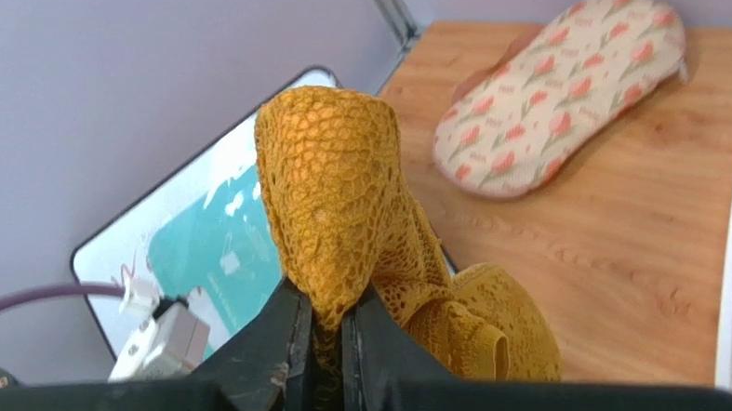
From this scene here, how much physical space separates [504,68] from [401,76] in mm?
216

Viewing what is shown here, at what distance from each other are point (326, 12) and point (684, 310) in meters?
0.65

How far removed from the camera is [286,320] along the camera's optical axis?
4.18 inches

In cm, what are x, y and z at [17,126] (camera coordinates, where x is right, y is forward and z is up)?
(-40.4, 67.1, 9.1)

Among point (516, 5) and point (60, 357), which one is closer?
point (60, 357)

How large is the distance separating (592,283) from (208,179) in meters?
0.43

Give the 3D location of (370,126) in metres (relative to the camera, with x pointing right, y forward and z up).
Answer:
(0.001, 0.126, 0.016)

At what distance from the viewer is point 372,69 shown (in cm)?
101.7

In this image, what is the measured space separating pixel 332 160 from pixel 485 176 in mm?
582

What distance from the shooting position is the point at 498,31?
0.90 metres

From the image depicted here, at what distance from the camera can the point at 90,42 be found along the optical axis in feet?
2.32

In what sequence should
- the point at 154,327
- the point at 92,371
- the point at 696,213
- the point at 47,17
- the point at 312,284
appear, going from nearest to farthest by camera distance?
the point at 312,284, the point at 154,327, the point at 696,213, the point at 47,17, the point at 92,371

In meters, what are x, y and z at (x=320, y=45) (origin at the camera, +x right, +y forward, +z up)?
(-0.073, 0.937, 0.250)

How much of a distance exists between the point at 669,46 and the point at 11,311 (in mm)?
814

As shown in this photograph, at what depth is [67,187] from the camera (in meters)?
0.72

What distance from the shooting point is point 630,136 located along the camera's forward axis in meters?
0.67

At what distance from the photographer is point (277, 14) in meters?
0.88

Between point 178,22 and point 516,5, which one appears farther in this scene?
point 516,5

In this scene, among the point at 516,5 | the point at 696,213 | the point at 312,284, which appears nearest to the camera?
the point at 312,284

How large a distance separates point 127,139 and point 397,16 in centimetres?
49.9

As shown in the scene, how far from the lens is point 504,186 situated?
67.3cm

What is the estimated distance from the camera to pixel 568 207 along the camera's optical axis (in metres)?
0.66

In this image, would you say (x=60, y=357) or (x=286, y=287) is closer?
(x=286, y=287)
